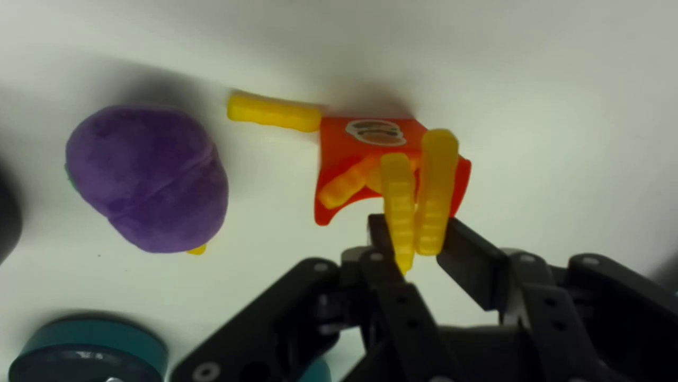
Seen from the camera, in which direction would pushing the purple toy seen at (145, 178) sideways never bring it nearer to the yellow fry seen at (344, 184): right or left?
left
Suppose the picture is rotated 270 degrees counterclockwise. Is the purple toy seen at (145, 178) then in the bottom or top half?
top
